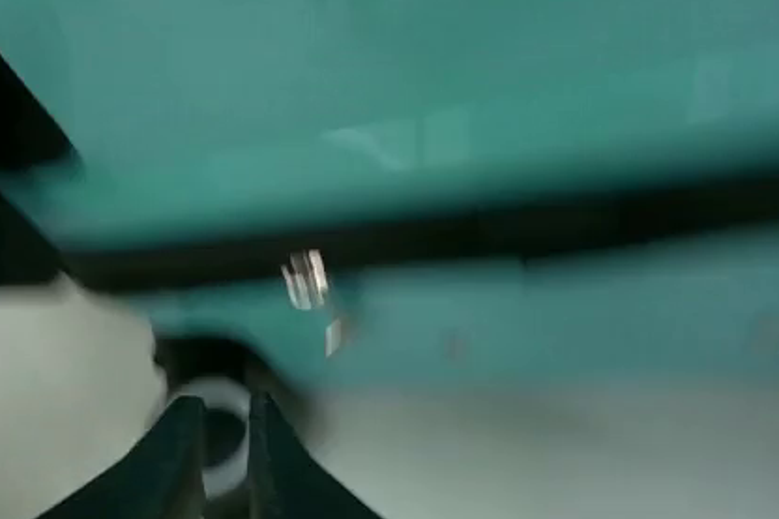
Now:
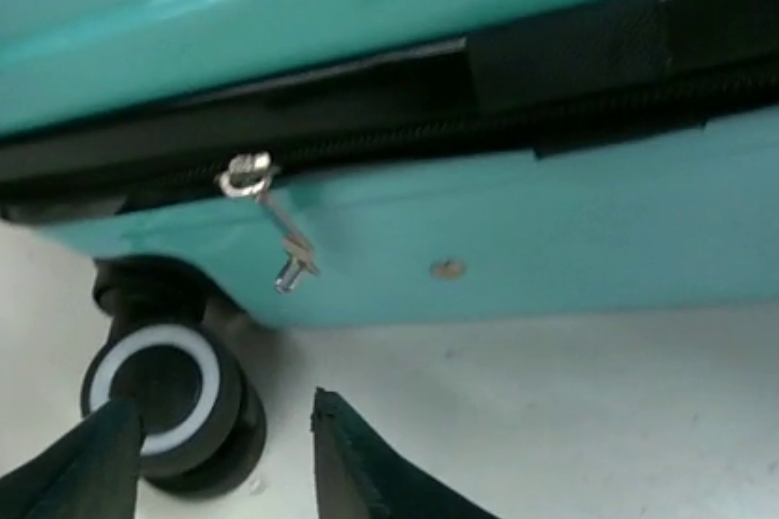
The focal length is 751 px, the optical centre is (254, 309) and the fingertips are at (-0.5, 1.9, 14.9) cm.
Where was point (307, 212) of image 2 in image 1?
[344, 296]
